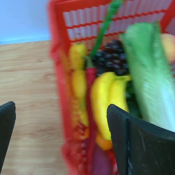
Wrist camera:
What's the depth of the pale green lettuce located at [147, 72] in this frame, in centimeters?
33.5 centimeters
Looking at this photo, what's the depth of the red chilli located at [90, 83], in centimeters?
36.2 centimeters
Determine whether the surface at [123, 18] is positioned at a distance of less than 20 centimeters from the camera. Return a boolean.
false
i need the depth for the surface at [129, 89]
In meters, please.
0.402 meters
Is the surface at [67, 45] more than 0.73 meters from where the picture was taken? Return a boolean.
false
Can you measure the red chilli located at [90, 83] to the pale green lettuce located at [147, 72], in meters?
0.120 meters
